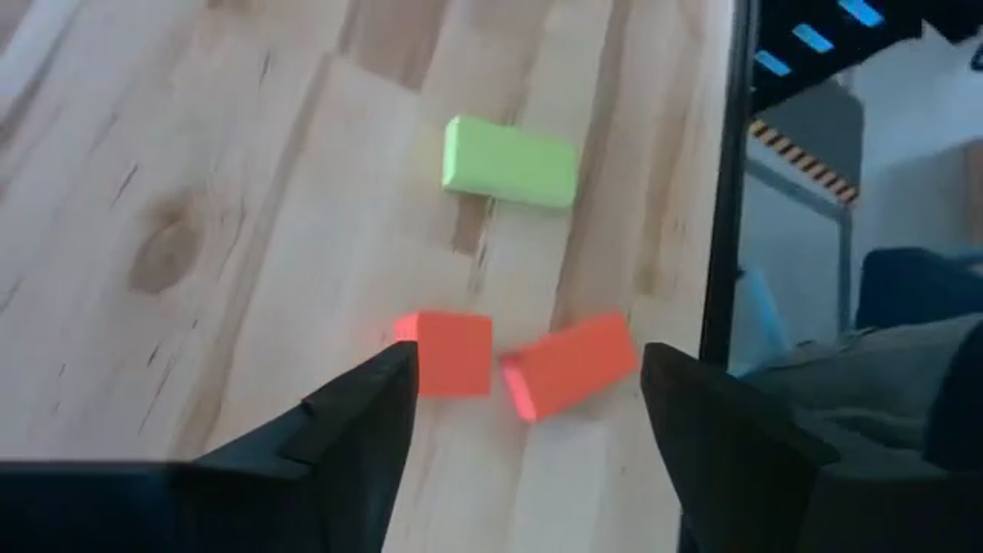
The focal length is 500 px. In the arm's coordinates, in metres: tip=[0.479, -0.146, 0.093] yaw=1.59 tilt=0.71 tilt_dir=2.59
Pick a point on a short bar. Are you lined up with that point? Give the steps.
Short bar: pixel (572, 364)
Where the gripper would land if lowered straight down: (437, 378)
Offset right in the image ≈ 0.064 m
Offset up in the image ≈ 0.008 m
Image right, in the arm's axes = (cos(yaw), sin(yaw)) = (cos(1.59), sin(1.59)) = (-0.019, 1.000)
Image up, in the arm's axes = (-sin(yaw), cos(yaw)) = (-1.000, -0.019)
Move = offset right × image right + offset up × image up = 0.064 × (-0.019, 1.000) + 0.008 × (-1.000, -0.019) = (-0.009, 0.064) m
New position = tip + move = (0.479, -0.146) + (-0.009, 0.064) = (0.470, -0.082) m
Distance to move = √((-0.009)² + 0.064²) = 0.065 m
Lined up (within 0.02 m)? 0.065 ≥ 0.02, so no
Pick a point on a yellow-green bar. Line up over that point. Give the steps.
Yellow-green bar: pixel (512, 162)
Where the gripper would land if lowered straight down: (437, 378)
Offset right in the image ≈ 0.036 m
Offset up in the image ≈ 0.095 m
Image right, in the arm's axes = (cos(yaw), sin(yaw)) = (cos(1.59), sin(1.59)) = (-0.019, 1.000)
Image up, in the arm's axes = (-sin(yaw), cos(yaw)) = (-1.000, -0.019)
Move = offset right × image right + offset up × image up = 0.036 × (-0.019, 1.000) + 0.095 × (-1.000, -0.019) = (-0.096, 0.034) m
New position = tip + move = (0.479, -0.146) + (-0.096, 0.034) = (0.383, -0.112) m
Distance to move = √((-0.096)² + 0.034²) = 0.102 m
Lined up before moving (within 0.02 m)? 0.102 ≥ 0.02, so no
